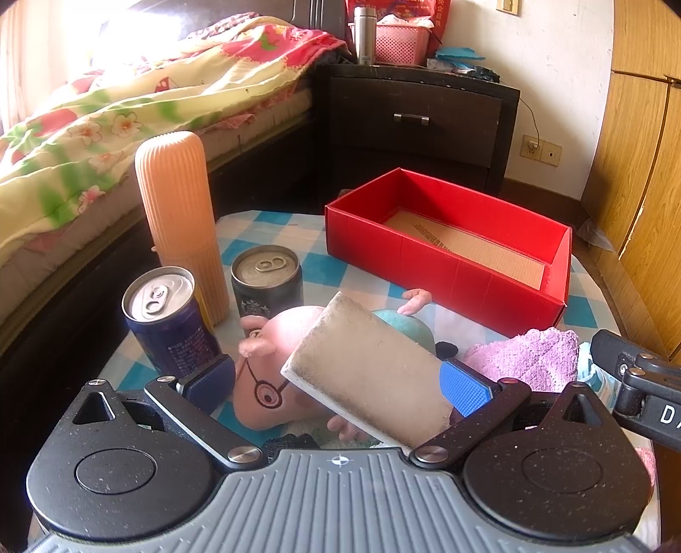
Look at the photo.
Query: What depth does the camera see point (155,55) at?
A. 35 centimetres
B. 76 centimetres
C. 167 centimetres
Result: B.
Query: For my depth test, please say which of point (283,430) and point (176,537) is the farther object.
A. point (283,430)
B. point (176,537)
Result: A.
Query: What distance separates point (293,294) from the camera?
A. 24 centimetres
B. 13 centimetres
Result: A.
Query: Pick the nearer of point (283,26) and point (104,401).
A. point (283,26)
B. point (104,401)
Result: B.
Query: Does point (368,494) fall at a range of less than 7 centimetres from the camera?
A. Yes
B. No
Result: A.
Query: What distance separates point (283,26) from point (176,537)?
A. 110 centimetres
B. 167 centimetres
Result: A.
Query: If you stretched a string from point (104,401) straight to point (155,55), how long would it be?
A. 75 centimetres
B. 360 centimetres
C. 213 centimetres
D. 126 centimetres
Result: D.
